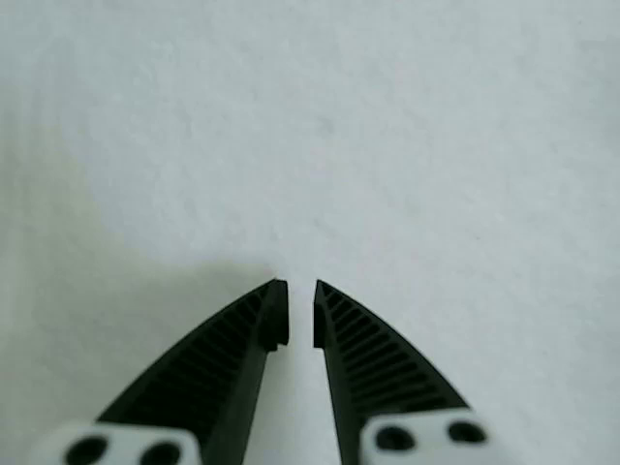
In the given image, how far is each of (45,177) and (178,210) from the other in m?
0.04

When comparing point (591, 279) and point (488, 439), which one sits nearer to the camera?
point (488, 439)

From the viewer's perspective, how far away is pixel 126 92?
147mm

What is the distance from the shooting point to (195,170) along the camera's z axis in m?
0.14

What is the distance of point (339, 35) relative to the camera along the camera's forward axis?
148 millimetres

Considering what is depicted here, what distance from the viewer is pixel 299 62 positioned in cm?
14.7

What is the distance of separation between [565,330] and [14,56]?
201 mm

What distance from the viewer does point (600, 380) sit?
0.453 feet

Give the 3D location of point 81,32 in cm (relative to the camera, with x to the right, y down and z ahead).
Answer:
(-7.3, -6.6, 14.9)

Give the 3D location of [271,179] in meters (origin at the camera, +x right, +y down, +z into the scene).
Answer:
(-0.009, -0.016, 0.143)

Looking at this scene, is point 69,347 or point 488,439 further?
point 69,347

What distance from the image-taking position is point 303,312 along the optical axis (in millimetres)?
140

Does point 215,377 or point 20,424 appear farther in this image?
point 20,424

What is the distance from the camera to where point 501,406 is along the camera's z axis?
13.7 centimetres

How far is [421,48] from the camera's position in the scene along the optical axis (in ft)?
0.48

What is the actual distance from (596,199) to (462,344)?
64 millimetres

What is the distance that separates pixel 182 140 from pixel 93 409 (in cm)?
8.8

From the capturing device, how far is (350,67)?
0.482ft

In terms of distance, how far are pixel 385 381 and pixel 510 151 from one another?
0.09 m

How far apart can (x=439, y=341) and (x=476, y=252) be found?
3.1cm

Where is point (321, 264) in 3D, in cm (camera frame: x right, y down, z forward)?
(0.7, 1.2, 14.1)
